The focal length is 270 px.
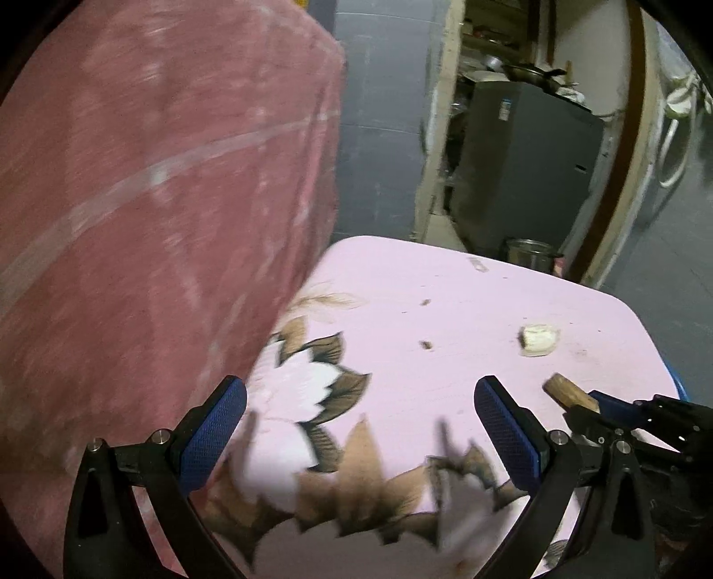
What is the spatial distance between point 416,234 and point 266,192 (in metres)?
0.581

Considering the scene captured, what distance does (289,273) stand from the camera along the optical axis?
0.286 m

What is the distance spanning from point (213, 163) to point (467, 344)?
0.677 ft

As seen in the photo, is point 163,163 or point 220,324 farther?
point 220,324

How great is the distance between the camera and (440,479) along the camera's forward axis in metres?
0.116

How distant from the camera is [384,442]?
13.2 centimetres

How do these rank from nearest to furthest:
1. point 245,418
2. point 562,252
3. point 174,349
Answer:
point 174,349 < point 245,418 < point 562,252

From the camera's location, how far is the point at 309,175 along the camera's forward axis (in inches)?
11.98

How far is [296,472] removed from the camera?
114 millimetres

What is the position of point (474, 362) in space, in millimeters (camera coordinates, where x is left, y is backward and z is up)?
(-83, -179, -45)

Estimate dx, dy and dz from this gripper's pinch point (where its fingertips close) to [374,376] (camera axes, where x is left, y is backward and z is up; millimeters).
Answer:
(-11, -34, -12)

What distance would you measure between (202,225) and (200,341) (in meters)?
0.064

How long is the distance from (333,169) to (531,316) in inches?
16.25

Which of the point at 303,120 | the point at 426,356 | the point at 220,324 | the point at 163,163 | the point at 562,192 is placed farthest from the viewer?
the point at 562,192

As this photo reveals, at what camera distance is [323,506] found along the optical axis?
0.102 meters

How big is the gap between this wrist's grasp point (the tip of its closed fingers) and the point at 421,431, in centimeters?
5.3

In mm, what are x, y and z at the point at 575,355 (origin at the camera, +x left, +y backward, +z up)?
(-199, -187, -51)

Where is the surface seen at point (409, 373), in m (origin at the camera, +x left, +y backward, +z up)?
(-0.033, -0.169, -0.047)

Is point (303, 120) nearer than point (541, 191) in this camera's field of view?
Yes

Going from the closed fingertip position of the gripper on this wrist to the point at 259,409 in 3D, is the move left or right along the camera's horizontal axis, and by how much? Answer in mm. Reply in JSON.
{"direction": "left", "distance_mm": 55}

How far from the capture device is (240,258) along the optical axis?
175 millimetres

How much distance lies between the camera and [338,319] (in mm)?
198

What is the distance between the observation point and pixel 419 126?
0.526 m

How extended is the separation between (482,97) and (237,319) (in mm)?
1407

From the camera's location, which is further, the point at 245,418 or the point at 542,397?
the point at 542,397

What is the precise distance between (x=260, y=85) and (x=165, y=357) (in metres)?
0.182

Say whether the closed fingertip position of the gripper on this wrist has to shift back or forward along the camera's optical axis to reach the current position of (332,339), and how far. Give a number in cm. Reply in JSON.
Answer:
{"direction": "forward", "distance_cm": 5.2}
